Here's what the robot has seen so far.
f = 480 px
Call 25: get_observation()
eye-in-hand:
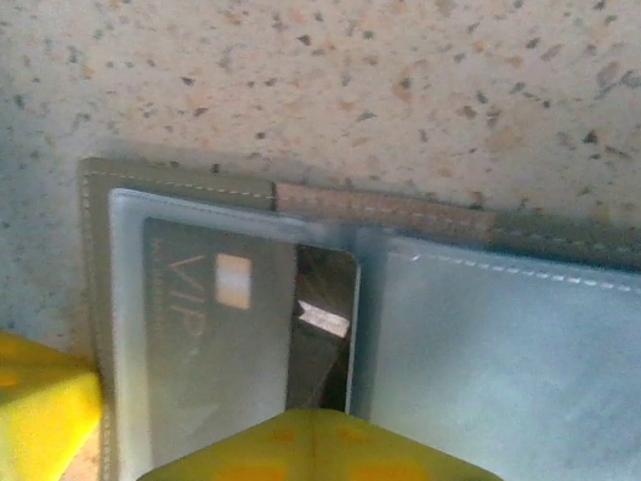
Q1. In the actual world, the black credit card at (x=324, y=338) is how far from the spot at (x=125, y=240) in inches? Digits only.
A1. 2

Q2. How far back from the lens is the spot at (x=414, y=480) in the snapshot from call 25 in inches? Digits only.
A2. 3

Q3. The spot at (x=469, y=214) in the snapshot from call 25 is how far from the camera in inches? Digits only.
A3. 3

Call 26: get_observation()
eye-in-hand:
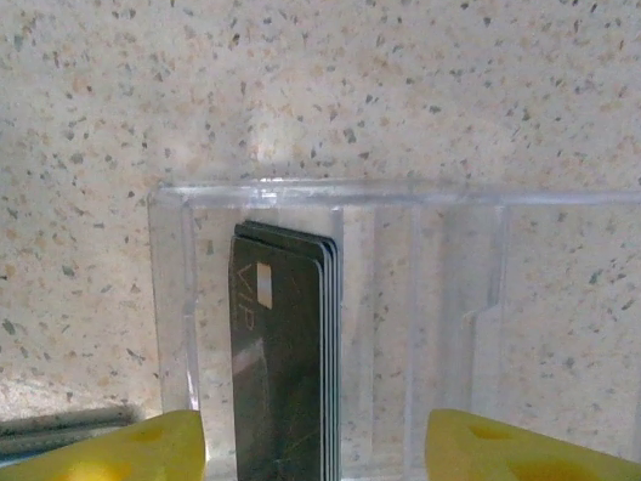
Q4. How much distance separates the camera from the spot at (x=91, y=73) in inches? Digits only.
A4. 6

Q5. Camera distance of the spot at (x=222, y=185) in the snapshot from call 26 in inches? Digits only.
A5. 6

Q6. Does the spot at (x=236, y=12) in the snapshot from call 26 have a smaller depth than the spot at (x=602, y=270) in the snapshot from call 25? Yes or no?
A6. no

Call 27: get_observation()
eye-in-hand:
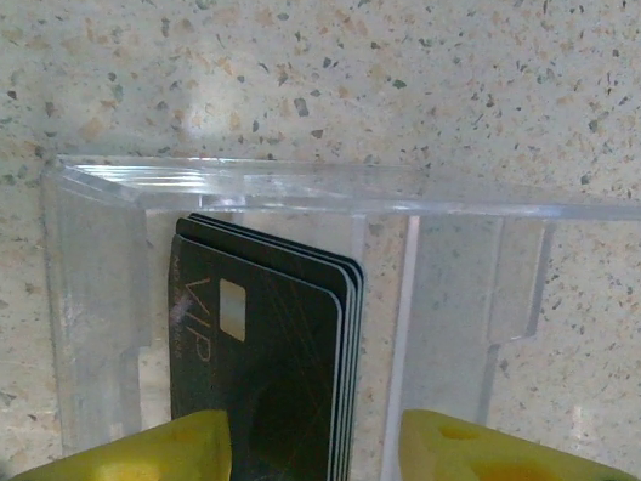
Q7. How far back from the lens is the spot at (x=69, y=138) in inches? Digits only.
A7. 4

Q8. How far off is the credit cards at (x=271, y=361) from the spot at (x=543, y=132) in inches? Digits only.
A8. 5

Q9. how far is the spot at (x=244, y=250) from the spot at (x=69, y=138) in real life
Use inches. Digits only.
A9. 2

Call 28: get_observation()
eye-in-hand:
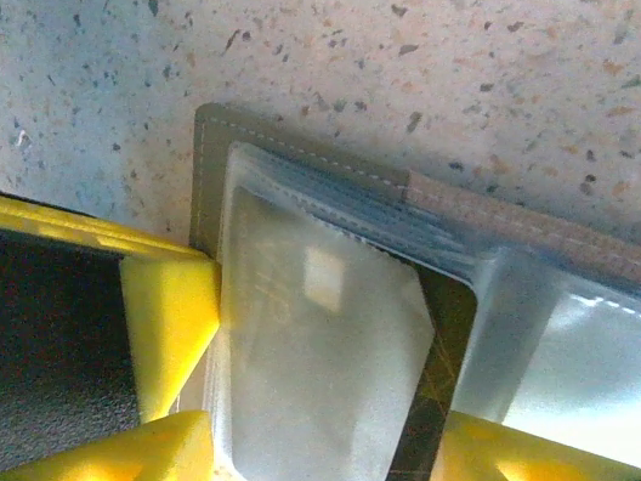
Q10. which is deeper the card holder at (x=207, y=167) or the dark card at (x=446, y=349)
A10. card holder

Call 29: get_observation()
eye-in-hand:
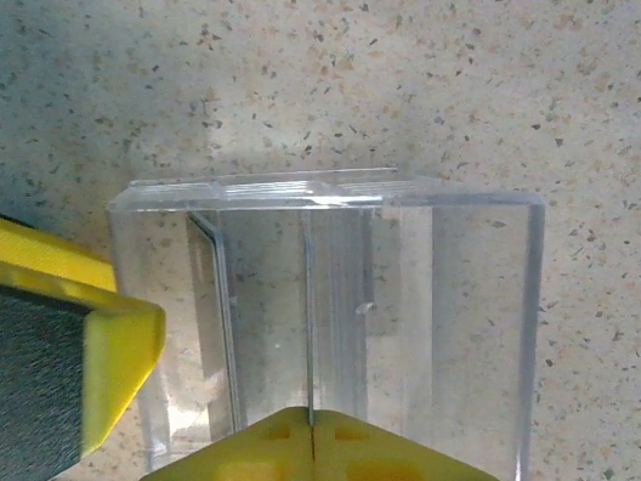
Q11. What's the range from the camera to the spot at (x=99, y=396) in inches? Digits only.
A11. 4

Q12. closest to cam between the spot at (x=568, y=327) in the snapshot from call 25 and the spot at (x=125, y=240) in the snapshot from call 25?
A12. spot at (x=568, y=327) in the snapshot from call 25

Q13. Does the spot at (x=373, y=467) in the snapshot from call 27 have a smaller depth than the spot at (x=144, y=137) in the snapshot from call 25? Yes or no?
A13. no

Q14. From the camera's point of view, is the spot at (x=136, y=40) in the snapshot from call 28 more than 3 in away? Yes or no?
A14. yes

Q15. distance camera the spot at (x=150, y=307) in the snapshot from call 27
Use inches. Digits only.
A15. 4

